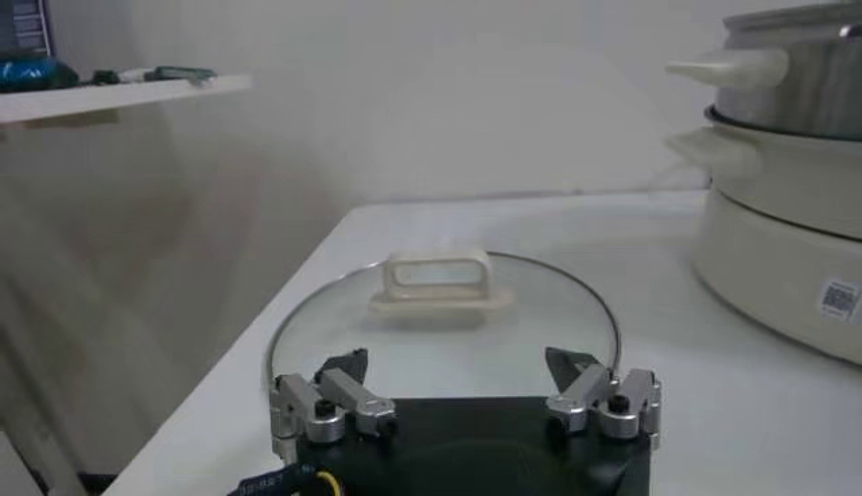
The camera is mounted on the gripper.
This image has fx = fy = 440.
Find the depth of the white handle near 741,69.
28.5 cm
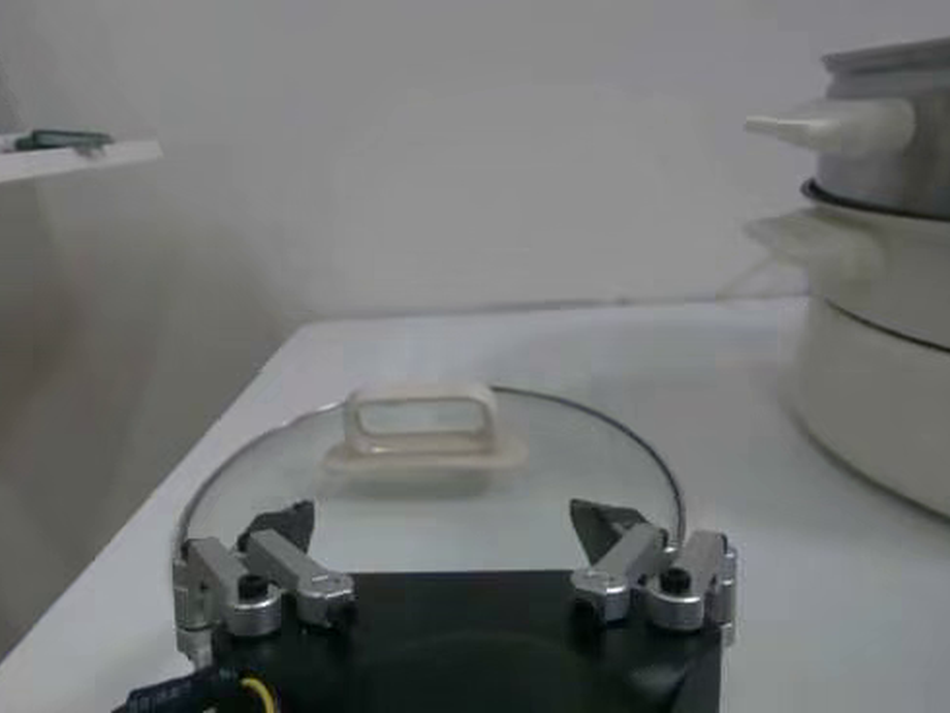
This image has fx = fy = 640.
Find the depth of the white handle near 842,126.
29.2 cm
